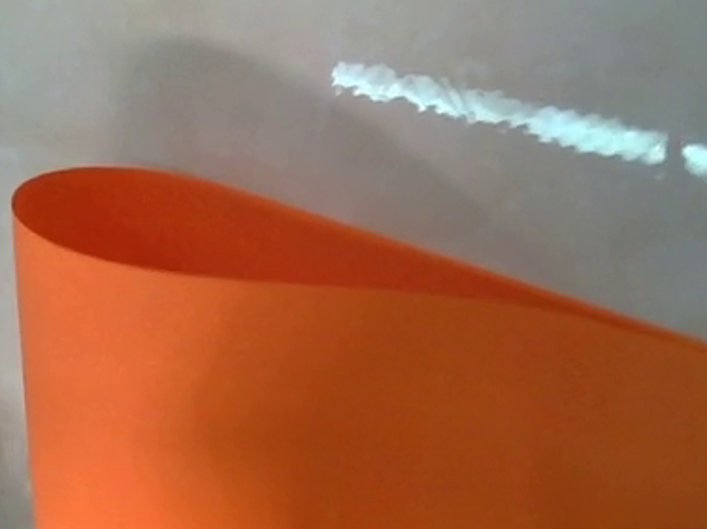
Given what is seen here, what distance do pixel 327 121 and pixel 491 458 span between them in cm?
3.8

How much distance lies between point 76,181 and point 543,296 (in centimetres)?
5.9

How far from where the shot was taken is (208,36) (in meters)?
0.08

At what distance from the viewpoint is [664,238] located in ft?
0.21

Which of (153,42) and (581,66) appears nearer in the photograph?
(581,66)

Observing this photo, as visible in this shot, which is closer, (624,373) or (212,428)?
(624,373)

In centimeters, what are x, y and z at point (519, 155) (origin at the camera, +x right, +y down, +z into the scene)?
(1.5, -0.9, 6.7)

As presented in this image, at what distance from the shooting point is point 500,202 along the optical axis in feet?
0.23

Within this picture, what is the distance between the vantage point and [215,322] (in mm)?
88

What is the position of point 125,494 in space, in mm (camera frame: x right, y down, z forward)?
(-33, 33, 102)

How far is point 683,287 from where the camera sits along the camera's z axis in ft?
0.21

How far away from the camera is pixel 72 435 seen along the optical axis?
4.13 inches

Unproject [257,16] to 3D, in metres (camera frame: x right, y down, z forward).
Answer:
(-0.010, -0.025, 0.077)

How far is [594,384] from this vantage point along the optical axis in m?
0.07

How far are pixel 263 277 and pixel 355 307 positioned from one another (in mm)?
13

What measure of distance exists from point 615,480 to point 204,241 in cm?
5.1

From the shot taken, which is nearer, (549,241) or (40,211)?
(549,241)

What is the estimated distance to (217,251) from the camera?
86 mm

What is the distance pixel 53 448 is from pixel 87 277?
0.102 feet

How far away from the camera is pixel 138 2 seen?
0.276 feet
